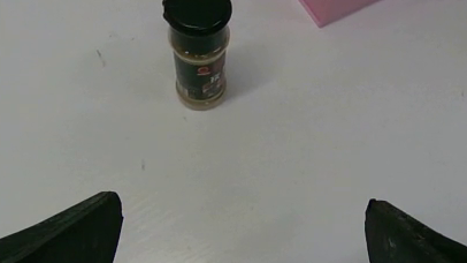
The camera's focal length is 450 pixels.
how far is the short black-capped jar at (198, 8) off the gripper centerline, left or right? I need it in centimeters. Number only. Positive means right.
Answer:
-3.1
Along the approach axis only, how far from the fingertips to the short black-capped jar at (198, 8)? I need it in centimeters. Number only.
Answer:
15.4
